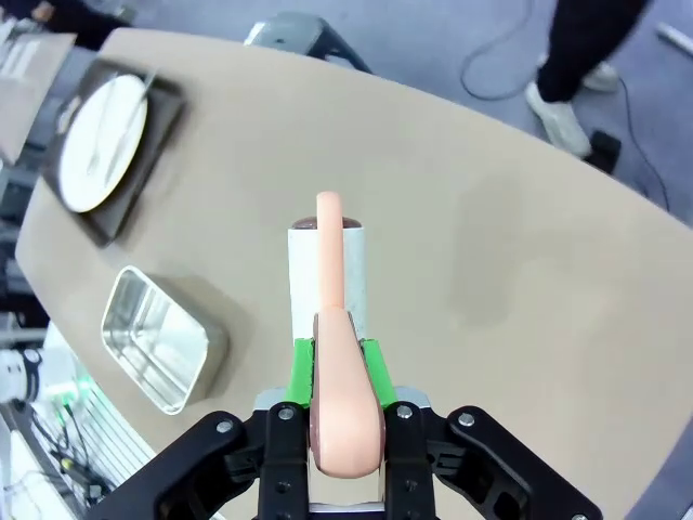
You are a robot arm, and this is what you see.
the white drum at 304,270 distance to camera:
18.9 cm
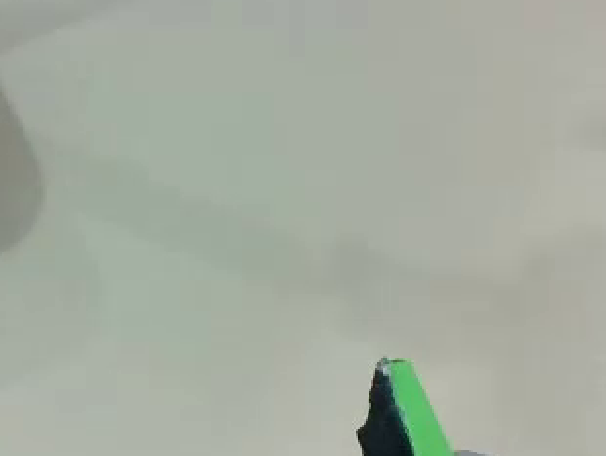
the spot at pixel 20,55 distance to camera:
30.6 cm
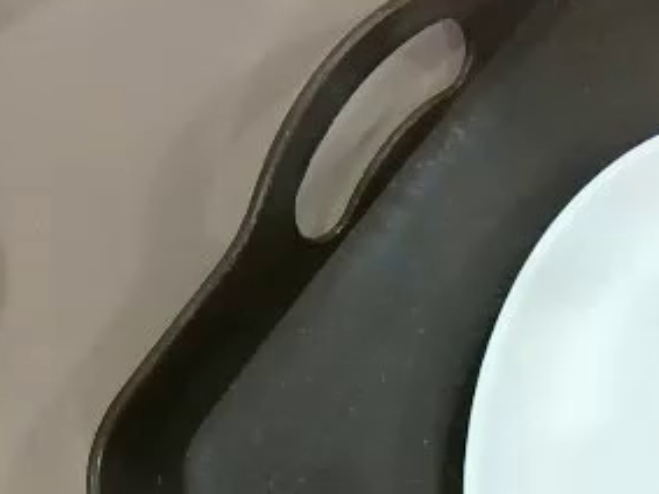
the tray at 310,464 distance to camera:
23.7 cm
